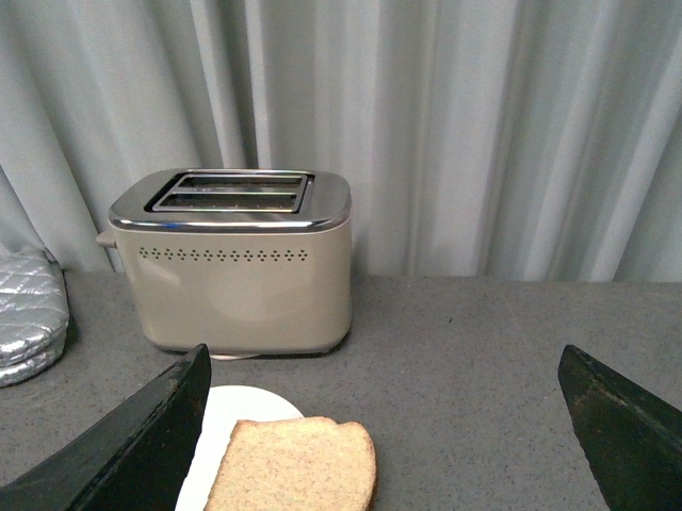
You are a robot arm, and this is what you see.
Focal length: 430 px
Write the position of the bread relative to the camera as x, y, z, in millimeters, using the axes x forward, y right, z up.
(352, -27, -169)
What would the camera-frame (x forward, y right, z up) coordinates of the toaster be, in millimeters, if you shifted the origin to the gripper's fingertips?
(318, -112, 27)
